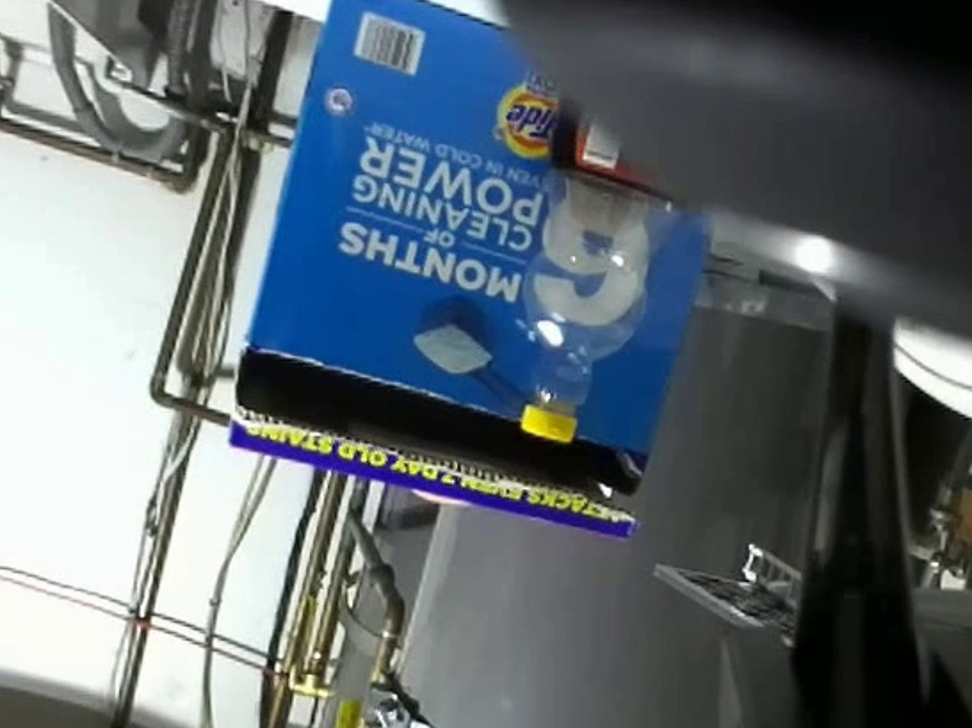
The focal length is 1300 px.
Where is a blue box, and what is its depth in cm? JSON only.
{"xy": [477, 285], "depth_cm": 90.3}
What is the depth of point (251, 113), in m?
2.312
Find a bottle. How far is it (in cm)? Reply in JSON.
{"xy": [604, 223], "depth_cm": 91.2}
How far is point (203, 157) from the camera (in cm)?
233.4
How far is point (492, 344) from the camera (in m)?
0.911
